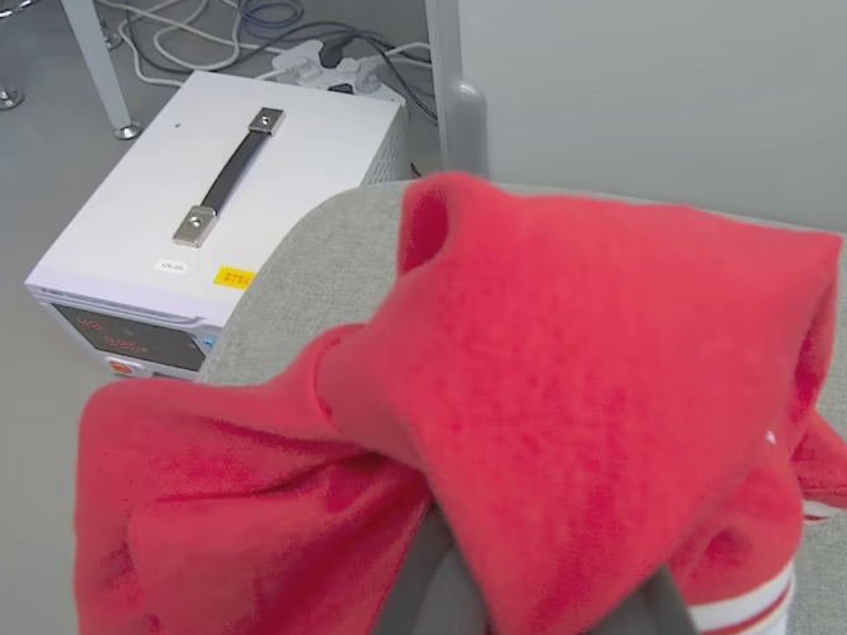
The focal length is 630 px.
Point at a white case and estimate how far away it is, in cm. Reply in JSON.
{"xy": [227, 217], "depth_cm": 62.4}
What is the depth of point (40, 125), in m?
0.961
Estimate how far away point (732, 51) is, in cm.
49.8
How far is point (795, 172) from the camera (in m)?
0.572
